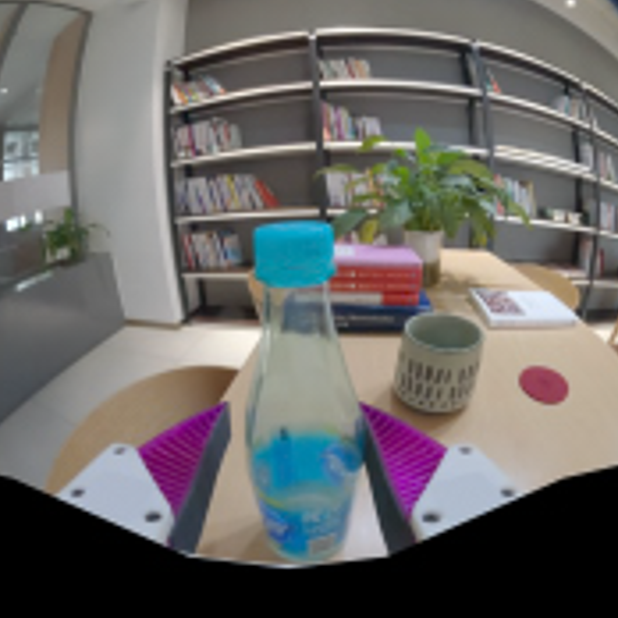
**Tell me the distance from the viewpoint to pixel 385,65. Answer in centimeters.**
160.5cm

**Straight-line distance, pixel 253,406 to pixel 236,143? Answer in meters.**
2.200m

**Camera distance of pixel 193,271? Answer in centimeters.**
217.0cm

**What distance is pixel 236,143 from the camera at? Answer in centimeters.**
191.6cm

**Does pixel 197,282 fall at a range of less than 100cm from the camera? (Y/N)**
N

